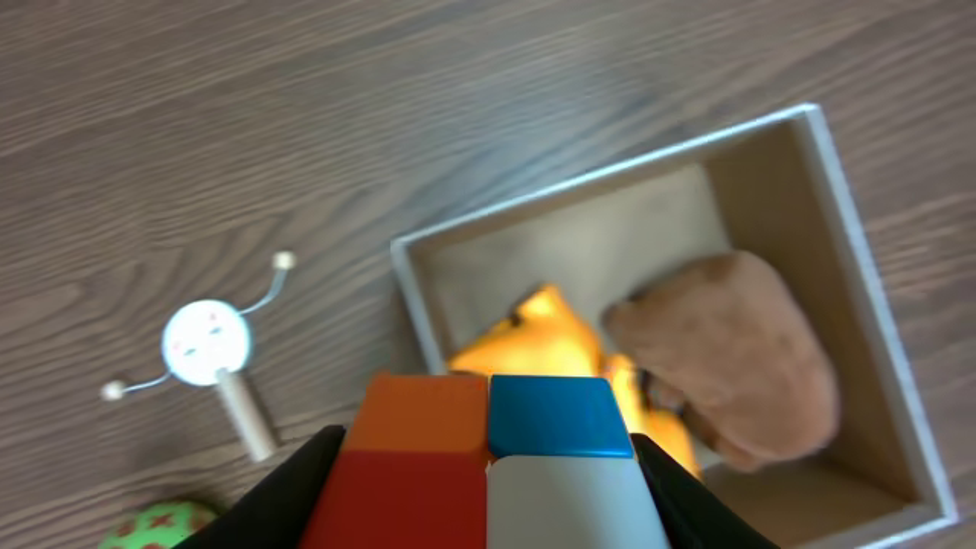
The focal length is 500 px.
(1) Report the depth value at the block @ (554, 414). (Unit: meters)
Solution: 0.086
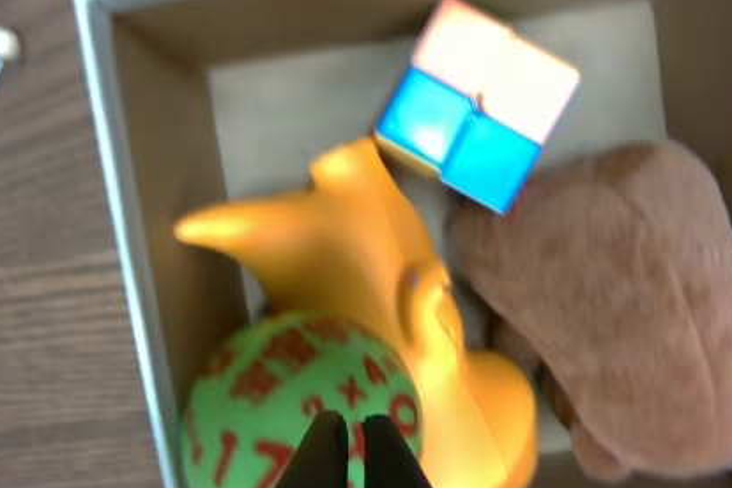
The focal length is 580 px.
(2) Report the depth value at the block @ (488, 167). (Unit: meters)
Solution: 0.185
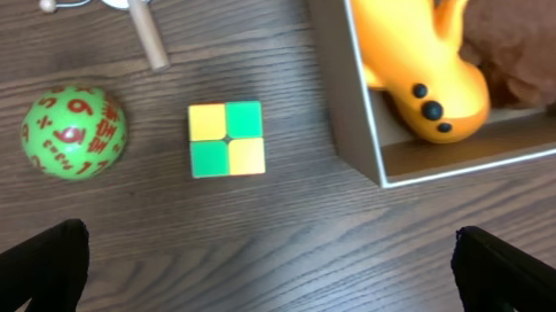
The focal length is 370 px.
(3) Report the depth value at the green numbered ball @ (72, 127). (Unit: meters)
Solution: 0.232
